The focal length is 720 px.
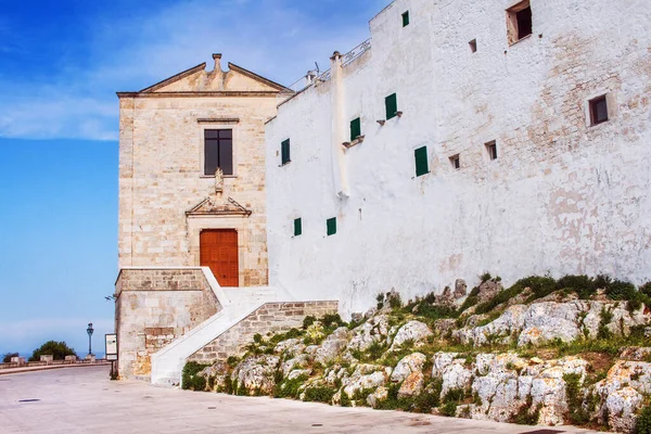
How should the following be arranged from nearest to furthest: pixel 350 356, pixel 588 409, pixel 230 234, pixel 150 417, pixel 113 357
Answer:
1. pixel 588 409
2. pixel 150 417
3. pixel 350 356
4. pixel 113 357
5. pixel 230 234

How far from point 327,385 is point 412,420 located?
405 cm

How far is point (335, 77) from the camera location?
78.5 ft

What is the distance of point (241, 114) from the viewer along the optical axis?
30.0 metres

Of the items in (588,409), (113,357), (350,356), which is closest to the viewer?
(588,409)

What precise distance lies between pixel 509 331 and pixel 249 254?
16092mm

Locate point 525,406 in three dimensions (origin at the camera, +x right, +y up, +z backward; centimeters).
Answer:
(307, -291, -1109)

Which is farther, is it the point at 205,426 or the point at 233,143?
the point at 233,143

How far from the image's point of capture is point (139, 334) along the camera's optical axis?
79.5 ft

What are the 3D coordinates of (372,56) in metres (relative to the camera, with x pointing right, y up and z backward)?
(1.47, 4.98, -22.47)

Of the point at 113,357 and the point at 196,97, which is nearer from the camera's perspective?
the point at 113,357

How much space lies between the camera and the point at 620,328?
42.5 feet

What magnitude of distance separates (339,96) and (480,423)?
14.6 m

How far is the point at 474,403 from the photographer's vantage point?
11859 mm

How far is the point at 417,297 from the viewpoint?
65.5 ft

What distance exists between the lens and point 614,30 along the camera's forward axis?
15.0 meters

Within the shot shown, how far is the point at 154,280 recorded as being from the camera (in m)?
24.8

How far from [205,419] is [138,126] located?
19.1 m

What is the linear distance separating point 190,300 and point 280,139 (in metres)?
6.89

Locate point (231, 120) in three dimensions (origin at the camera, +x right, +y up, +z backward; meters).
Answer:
(-3.87, 3.96, -29.78)

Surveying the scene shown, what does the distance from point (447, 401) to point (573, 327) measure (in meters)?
2.87

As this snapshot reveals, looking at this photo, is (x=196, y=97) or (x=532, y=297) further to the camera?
(x=196, y=97)

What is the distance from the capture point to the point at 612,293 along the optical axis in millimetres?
14328
